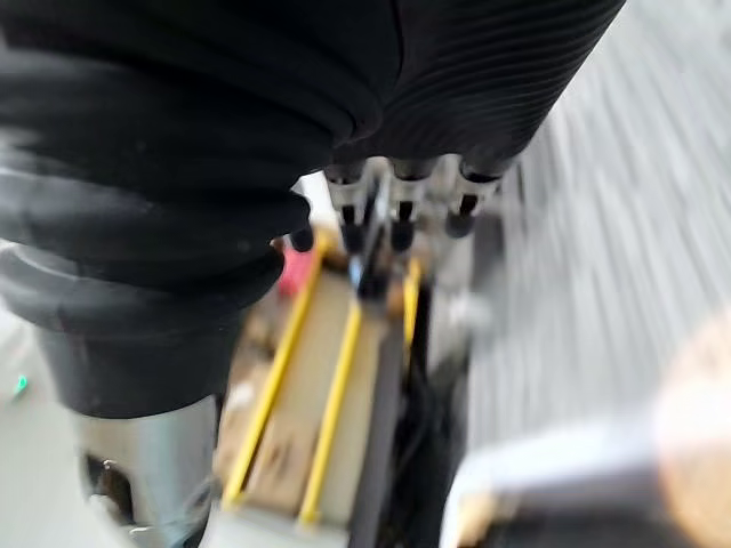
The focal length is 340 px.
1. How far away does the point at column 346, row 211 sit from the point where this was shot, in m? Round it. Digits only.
0.14
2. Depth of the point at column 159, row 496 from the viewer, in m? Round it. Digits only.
0.07
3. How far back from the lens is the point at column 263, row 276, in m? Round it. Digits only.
0.06
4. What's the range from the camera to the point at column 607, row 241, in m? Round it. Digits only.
0.98
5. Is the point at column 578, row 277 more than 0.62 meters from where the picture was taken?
yes
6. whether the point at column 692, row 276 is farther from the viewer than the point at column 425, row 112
yes
